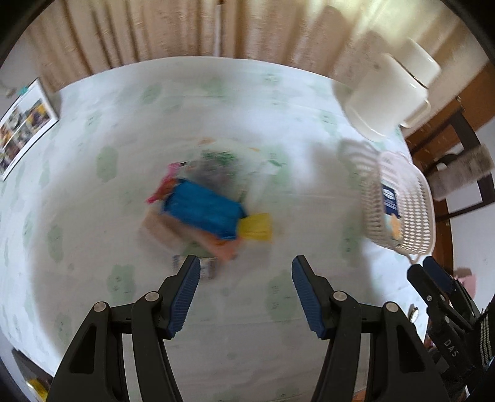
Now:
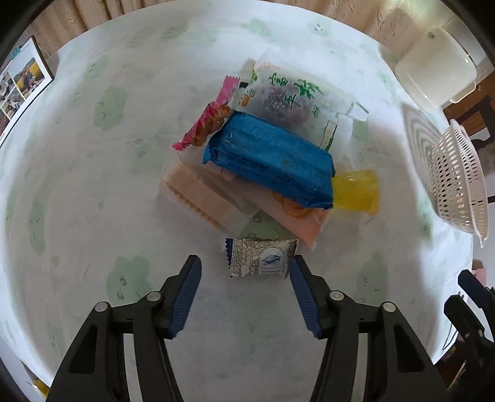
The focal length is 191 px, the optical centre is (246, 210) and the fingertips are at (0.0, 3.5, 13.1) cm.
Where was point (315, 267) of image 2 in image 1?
[233, 276]
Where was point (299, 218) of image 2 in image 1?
[219, 245]
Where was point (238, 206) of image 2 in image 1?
[182, 237]
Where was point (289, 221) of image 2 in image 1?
[212, 247]
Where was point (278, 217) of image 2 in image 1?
[206, 244]
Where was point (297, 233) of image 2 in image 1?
[217, 254]
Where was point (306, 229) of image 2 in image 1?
[224, 252]
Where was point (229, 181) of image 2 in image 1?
[177, 222]
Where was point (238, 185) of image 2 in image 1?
[182, 224]
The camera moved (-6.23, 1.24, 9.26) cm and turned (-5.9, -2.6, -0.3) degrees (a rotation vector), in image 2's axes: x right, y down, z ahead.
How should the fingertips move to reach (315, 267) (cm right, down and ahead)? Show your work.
Same point in image 1: (233, 276)
Lens distortion: too large to triangulate
Depth ≈ 14.1 cm
Right of the camera ≈ 5.5 cm
Down from the camera ≈ 4.6 cm
From the fingertips = (right, down, depth) - fingertips = (5.5, 4.6, 14.1) - (0.0, 3.5, 13.1) = (5.5, 1.1, 1.0) cm
Between the fingers? no
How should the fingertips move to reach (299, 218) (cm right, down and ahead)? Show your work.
Same point in image 1: (219, 245)
Lens distortion: small
Without the rotation = (219, 245) rotated by (5.9, 2.6, 0.3) degrees = (228, 225)
Shift in x = 228 - 299 = -71 px
Pixels from centre = 228 - 246 = -18 px
Depth = (focal length × move right - pixels from centre × move ahead) / shift = (191 × (-6.23) - (-18) × 9.26) / (-71) = (-1189.93 - (-166.68)) / (-71) = -1023.25 / (-71) = 14.4 cm
Right of the camera = (x - centre x) × depth / focal length = (299 - 246) × 14.4 / 191 = 4.0 cm
Down from the camera = (y - centre y) × depth / focal length = (218 - 210) × 14.4 / 191 = 0.6 cm
From the fingertips = (right, down, depth) - fingertips = (4.0, 0.6, 14.4) - (0.0, 3.5, 13.1) = (4.0, -2.9, 1.3) cm
Between the fingers? no
